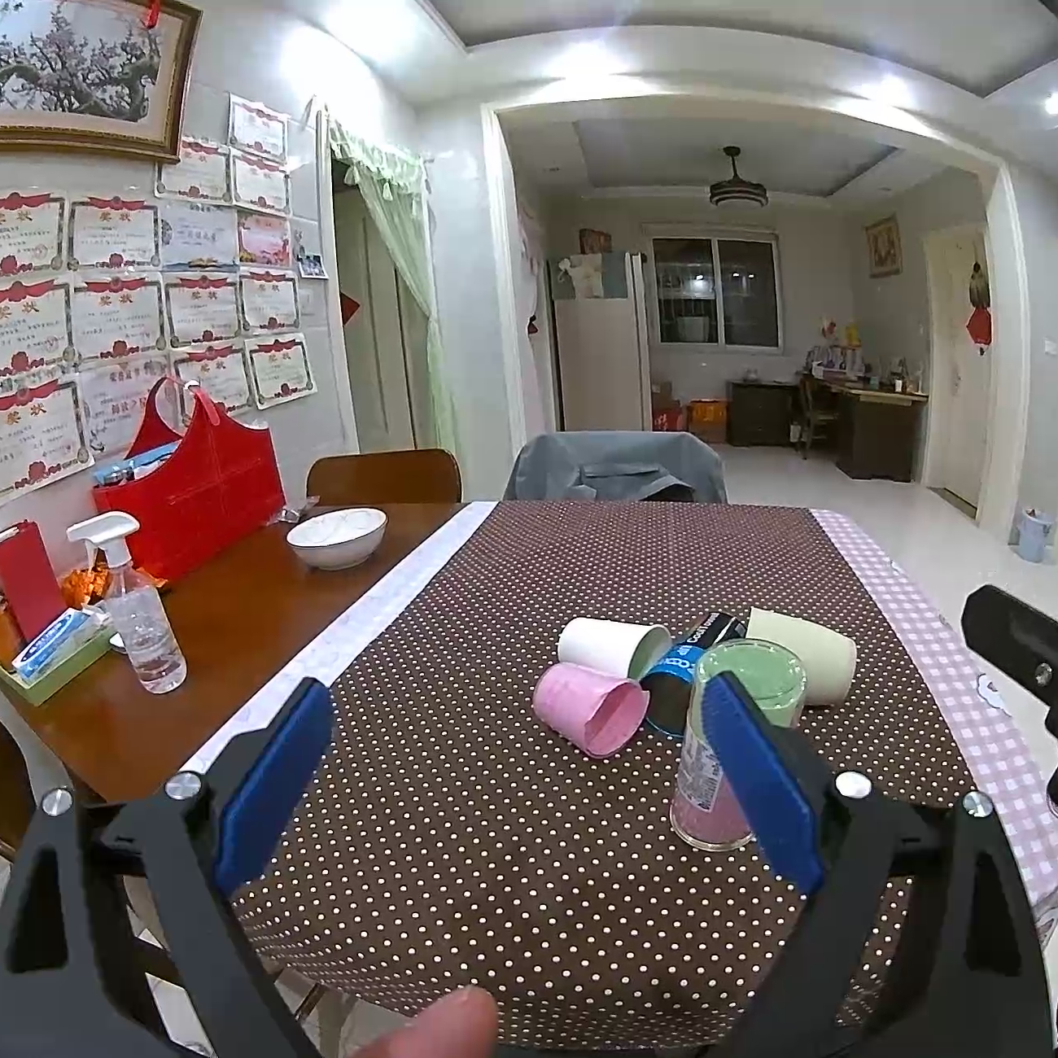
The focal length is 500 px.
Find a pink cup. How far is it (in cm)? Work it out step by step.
Pixel: (598, 710)
Edges: (565, 737), (609, 675)
Size in the image = sqrt((609 - 565)^2 + (737 - 675)^2) = 76 px
True size ≈ 5.5 cm
Distance from the camera = focal length * true size / size in the image = 500 * 5.5 / 76 = 36.2 cm
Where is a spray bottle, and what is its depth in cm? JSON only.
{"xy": [133, 601], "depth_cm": 42.4}
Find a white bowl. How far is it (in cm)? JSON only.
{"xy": [317, 548], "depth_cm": 69.5}
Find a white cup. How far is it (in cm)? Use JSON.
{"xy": [616, 648], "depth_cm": 38.7}
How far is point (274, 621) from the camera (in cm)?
58.7
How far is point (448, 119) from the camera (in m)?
1.898
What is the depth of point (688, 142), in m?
2.643
